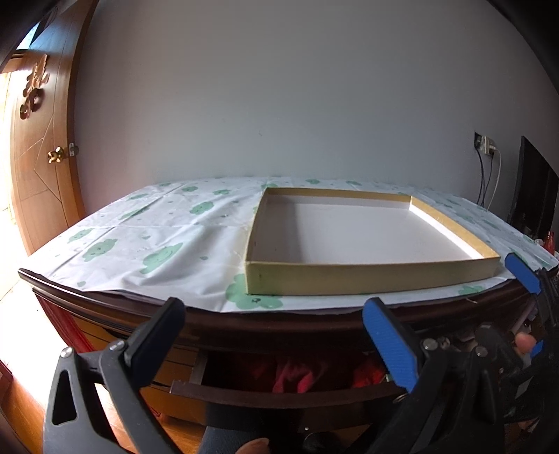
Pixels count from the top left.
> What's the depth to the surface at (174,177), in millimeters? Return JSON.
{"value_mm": 659}
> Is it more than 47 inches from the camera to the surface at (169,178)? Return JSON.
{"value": false}
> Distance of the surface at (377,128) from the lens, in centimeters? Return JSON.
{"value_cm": 56.2}
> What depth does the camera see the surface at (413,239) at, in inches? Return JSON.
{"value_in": 10.0}
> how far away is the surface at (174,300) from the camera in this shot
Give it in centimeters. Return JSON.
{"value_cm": 9.4}
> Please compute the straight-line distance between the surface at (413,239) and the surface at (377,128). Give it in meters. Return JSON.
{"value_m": 0.486}
